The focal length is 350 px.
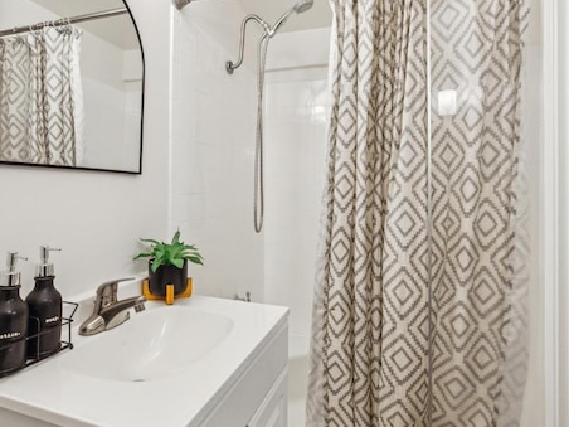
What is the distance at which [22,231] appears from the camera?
81cm

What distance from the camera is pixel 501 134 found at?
123 centimetres

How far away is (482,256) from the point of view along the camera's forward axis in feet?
4.16

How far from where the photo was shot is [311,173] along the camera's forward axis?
228 centimetres

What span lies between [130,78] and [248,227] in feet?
3.73

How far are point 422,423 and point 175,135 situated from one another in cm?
142

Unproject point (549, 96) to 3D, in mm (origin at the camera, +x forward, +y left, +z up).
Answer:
(1165, -859, 383)

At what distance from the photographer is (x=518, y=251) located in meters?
1.25

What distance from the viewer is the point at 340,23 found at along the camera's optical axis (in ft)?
4.51

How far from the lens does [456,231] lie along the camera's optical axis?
1.27 metres

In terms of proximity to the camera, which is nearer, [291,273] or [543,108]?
[543,108]

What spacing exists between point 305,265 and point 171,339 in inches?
52.8

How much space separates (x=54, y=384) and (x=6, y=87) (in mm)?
640

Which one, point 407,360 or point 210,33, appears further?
point 210,33

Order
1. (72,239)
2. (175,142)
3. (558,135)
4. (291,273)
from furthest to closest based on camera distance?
(291,273) → (175,142) → (558,135) → (72,239)

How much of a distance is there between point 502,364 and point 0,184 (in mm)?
1594

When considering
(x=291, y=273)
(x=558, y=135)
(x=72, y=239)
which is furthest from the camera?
(x=291, y=273)

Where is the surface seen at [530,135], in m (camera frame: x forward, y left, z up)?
(1.23, -0.84, 0.27)

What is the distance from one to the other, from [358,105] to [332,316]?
0.81m

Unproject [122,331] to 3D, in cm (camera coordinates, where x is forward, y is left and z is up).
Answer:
(94, 43, -31)

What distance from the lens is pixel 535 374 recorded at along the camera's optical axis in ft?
4.12

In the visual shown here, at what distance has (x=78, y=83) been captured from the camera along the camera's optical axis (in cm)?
96

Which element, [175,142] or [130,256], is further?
[175,142]
